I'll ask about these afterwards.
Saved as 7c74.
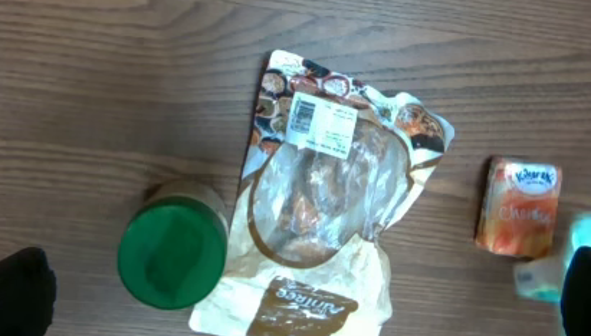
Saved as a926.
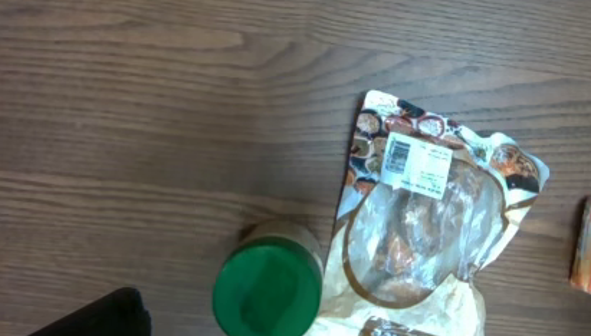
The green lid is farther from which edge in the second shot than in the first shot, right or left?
left
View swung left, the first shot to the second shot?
yes
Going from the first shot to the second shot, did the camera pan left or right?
left
